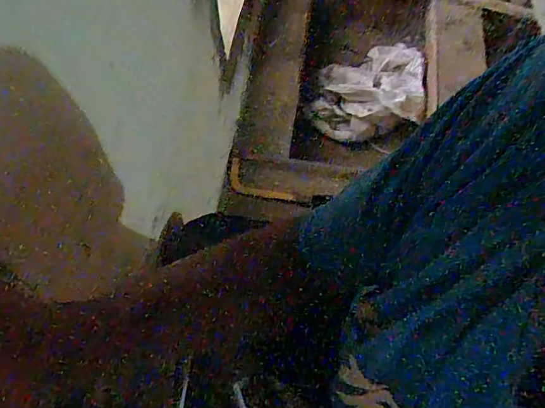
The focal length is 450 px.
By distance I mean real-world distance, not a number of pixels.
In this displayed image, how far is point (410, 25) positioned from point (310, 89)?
0.416 meters

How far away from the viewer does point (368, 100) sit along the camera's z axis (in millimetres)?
1196

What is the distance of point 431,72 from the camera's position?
1184 millimetres

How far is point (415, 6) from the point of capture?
134.1 centimetres

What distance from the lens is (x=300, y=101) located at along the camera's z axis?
1.241 m

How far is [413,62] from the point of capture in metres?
1.232

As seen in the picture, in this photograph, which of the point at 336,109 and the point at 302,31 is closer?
the point at 336,109

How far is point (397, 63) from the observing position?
1244 mm

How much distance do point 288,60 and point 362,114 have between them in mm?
251

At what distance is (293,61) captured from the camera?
1216 mm

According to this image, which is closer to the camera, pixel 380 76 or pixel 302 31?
pixel 380 76

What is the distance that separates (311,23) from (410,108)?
0.425 metres

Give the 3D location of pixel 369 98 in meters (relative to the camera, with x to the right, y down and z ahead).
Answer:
(0.257, -0.281, 1.196)

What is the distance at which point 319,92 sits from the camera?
1231 mm

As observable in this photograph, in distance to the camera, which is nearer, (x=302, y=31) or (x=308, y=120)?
(x=308, y=120)

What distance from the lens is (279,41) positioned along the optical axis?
1.198 m

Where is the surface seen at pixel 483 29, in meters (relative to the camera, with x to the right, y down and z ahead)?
(0.532, -0.441, 1.138)

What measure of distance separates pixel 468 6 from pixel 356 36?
35.5 cm

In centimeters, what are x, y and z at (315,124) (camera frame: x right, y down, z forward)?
(11.9, -21.9, 123.6)

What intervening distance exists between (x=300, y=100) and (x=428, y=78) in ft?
1.119

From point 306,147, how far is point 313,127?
5.8cm
